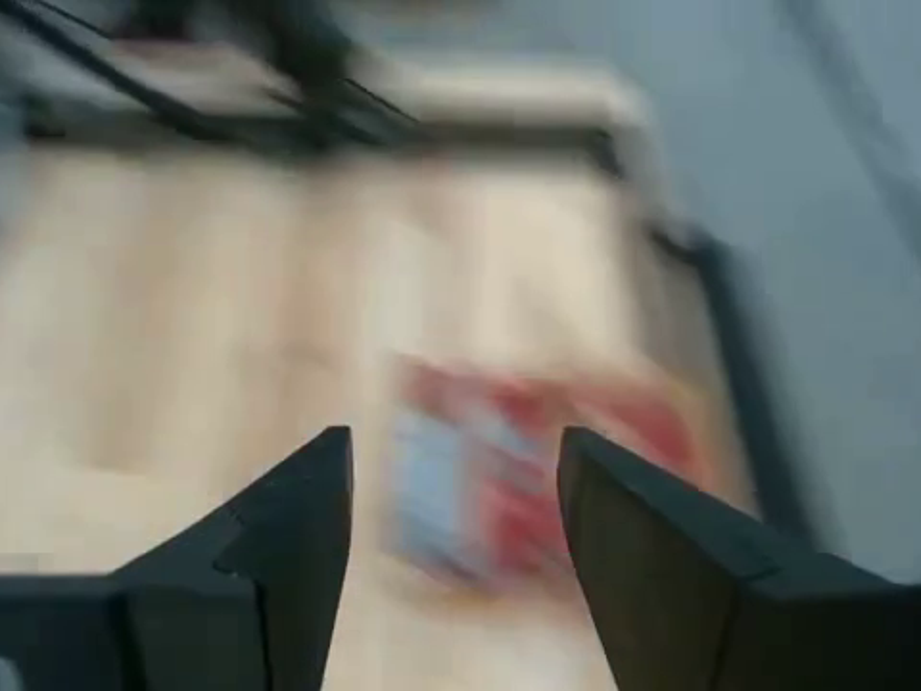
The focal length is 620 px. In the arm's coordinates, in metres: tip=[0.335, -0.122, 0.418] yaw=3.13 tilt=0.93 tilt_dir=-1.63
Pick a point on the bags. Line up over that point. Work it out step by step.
Bags: pixel (517, 480)
Where the gripper would land: (372, 671)
Gap right in the image ~ 0.112 m
Gap up in the image ~ 0.136 m
Image right, in the arm's axes = (cos(yaw), sin(yaw)) = (cos(3.13), sin(3.13)) = (-1.000, 0.012)
Image up, in the arm's axes = (-sin(yaw), cos(yaw)) = (-0.012, -1.000)
Move = gap right * image right + gap up * image up = 0.112 * (-1.000, 0.012) + 0.136 * (-0.012, -1.000) = (-0.114, -0.135) m
New position = tip + move = (0.335, -0.122) + (-0.114, -0.135) = (0.221, -0.257) m
Distance to move = sqrt((-0.114)**2 + (-0.135)**2) = 0.177 m
Lined up before the move (within 0.02 m)? 0.177 >= 0.02, so no
